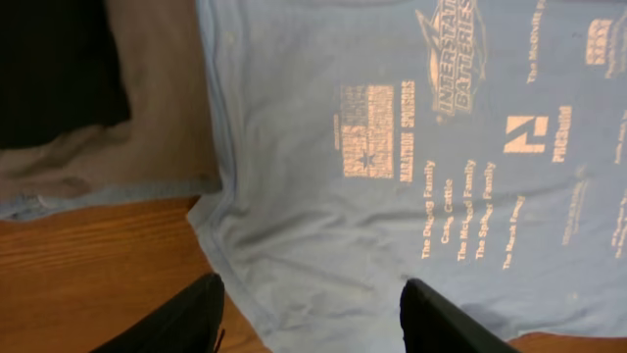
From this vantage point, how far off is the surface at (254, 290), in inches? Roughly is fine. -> approx. 14 inches
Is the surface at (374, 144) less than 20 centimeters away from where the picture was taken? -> no
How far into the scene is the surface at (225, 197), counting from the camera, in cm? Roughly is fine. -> approx. 32 centimeters
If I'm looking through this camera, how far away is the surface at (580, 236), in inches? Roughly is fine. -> approx. 14 inches
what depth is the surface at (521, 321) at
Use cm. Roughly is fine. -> approx. 37 centimeters
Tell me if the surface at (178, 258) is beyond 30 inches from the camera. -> no
